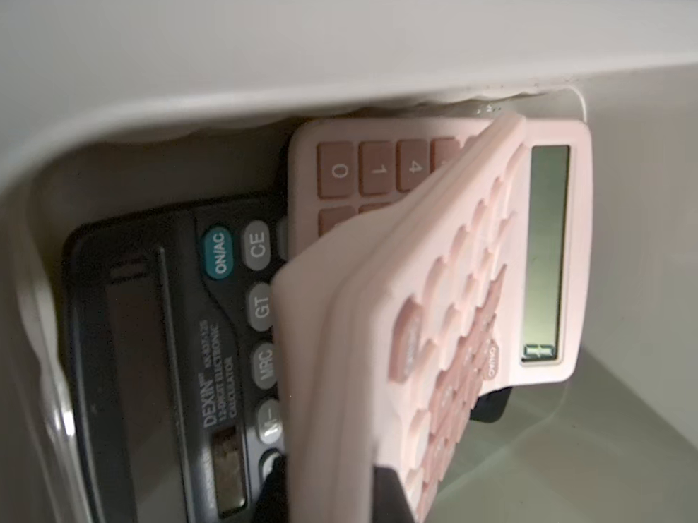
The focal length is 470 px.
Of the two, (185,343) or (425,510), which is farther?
(185,343)

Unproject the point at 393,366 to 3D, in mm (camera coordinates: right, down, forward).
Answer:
(7, 17, 85)

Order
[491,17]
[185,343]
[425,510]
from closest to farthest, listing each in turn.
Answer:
1. [491,17]
2. [425,510]
3. [185,343]

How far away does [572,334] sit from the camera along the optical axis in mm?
213

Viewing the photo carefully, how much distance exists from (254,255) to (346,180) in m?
0.041

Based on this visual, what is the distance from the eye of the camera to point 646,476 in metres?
0.257

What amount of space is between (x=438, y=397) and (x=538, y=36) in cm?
8.1

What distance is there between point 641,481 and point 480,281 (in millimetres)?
183

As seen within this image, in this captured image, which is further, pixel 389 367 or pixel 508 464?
pixel 508 464

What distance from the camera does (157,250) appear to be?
5.75 inches

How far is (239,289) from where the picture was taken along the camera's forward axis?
0.166m

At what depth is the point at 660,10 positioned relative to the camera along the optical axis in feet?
0.261

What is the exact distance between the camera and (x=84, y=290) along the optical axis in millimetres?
134

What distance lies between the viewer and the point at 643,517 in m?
0.244

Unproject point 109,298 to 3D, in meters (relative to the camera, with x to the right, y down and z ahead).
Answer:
(-0.072, 0.010, 0.139)

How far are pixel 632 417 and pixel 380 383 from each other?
0.808 ft

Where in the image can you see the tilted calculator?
[379, 351]

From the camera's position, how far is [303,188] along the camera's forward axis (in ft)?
0.516
